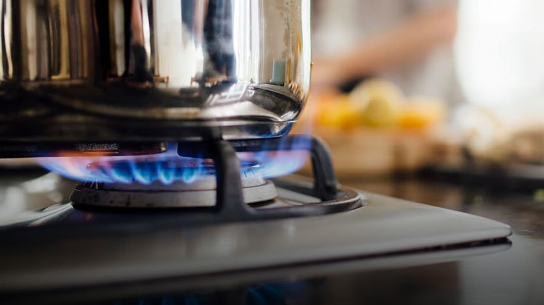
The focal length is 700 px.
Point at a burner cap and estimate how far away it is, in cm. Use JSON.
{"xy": [171, 190], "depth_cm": 25.9}
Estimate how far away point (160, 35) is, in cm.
24.4
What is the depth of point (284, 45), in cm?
27.6
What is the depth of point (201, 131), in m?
0.259
